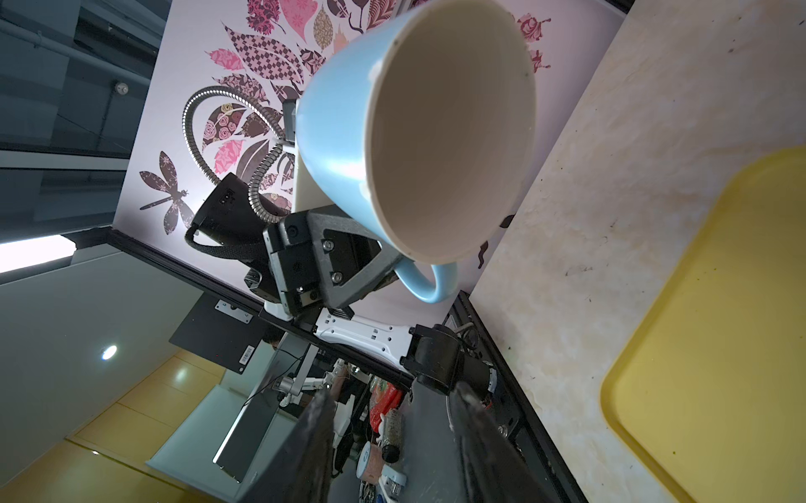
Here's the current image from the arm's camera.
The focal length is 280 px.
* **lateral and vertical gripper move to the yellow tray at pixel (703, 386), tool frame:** right 24.9 cm and down 11.1 cm
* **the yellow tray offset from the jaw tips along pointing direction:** 9.4 cm
